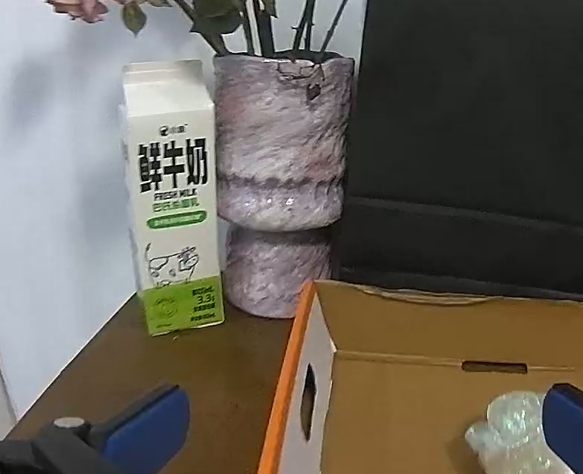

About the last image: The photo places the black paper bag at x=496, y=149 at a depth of 432 millimeters.
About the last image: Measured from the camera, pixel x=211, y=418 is 392 millimeters away.
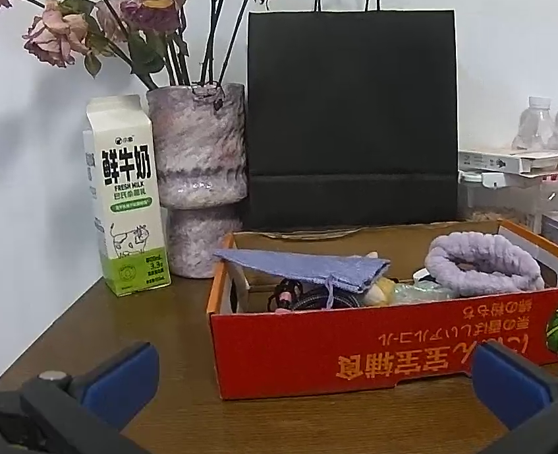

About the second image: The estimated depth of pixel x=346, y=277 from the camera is 399 millimeters.
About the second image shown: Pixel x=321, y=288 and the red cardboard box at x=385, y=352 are 92 millimeters apart.
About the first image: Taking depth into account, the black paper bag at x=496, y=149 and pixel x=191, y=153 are 250 millimeters apart.
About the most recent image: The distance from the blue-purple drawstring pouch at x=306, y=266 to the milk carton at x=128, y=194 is 249 millimeters.
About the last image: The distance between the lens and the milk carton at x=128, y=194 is 558 millimeters.
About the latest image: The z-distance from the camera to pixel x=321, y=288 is 415 millimeters.
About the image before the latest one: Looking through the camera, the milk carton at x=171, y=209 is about 460 millimeters away.
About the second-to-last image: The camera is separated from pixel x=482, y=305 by 428 millimeters.
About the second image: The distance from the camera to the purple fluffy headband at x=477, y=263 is 393 millimeters.
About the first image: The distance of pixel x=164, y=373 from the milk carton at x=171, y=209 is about 134 millimeters.
